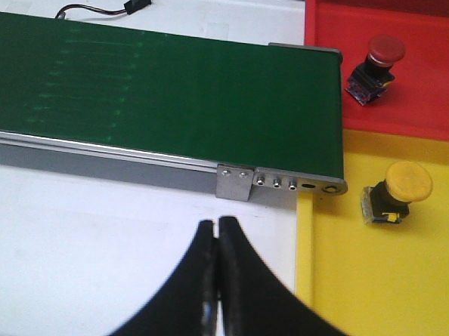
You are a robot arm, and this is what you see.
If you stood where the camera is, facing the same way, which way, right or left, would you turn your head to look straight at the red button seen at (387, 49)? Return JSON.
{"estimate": "right"}
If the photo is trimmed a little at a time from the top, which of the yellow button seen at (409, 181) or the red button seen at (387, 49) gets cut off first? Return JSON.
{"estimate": "the red button"}
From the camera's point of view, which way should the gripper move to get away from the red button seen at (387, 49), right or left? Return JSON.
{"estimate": "left"}
